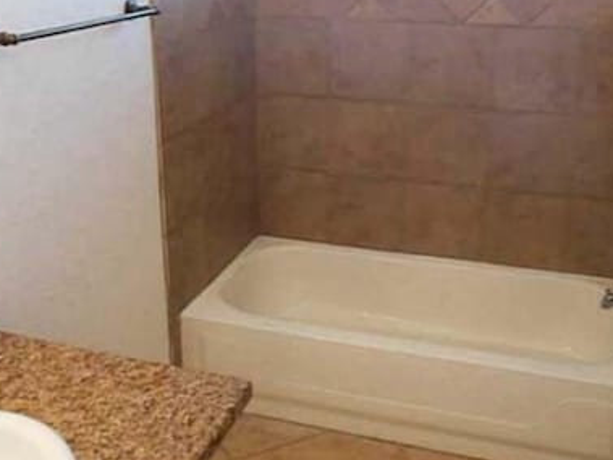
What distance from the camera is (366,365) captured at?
96.5 inches

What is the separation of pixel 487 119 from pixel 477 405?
97cm

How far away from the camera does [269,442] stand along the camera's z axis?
2522 mm

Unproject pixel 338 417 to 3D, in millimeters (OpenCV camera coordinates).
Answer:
(102, 590, 2553)

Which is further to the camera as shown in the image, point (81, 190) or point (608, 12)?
point (608, 12)

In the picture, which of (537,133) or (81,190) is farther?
(537,133)

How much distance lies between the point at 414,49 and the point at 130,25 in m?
1.09

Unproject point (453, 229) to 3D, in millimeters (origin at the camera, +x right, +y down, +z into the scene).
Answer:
(542, -5, 2944)

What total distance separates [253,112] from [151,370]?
1.70 m

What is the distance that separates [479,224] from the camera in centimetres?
290

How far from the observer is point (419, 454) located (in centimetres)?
247

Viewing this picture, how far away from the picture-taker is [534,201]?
281 centimetres

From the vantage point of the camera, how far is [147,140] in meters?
2.18

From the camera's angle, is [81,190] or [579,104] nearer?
[81,190]

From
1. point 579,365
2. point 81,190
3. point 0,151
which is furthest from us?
point 579,365

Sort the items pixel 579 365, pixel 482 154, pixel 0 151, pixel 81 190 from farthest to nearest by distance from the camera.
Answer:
1. pixel 482 154
2. pixel 579 365
3. pixel 81 190
4. pixel 0 151

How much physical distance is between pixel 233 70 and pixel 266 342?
0.93 meters

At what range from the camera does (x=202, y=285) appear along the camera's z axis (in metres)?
2.70

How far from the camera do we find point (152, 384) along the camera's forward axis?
1.33 m

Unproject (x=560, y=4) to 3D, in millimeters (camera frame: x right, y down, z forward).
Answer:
(812, -723, 2526)

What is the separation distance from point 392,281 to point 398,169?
1.42 ft

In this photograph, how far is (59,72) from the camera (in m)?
1.72

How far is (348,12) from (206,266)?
3.30ft
